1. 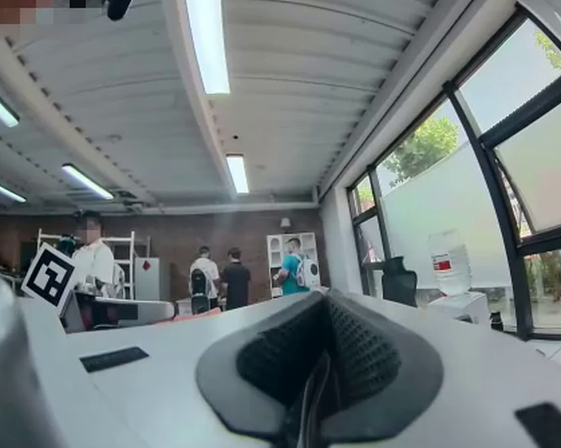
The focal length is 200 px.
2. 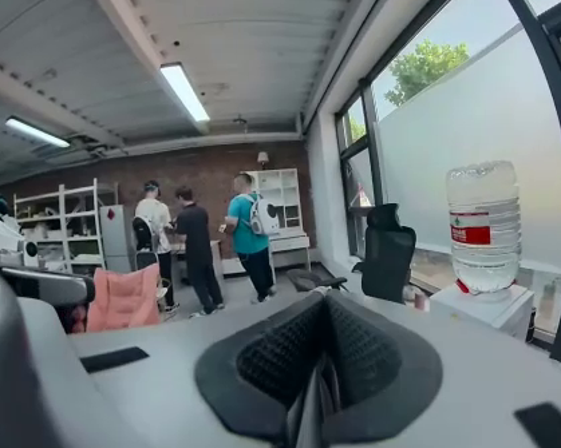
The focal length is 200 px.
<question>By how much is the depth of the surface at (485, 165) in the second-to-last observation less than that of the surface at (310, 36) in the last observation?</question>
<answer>0.54 m.</answer>
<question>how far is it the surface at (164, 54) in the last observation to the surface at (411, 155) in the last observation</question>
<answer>Around 2.80 m.</answer>
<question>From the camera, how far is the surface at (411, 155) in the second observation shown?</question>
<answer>Around 1.47 m.</answer>
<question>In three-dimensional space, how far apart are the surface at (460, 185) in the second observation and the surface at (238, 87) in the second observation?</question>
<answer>Around 2.98 m.</answer>
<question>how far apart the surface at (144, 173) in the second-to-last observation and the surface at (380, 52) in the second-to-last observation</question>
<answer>Around 4.20 m.</answer>
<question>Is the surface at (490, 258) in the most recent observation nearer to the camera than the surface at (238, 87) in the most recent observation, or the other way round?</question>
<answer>The surface at (490, 258) in the most recent observation.</answer>
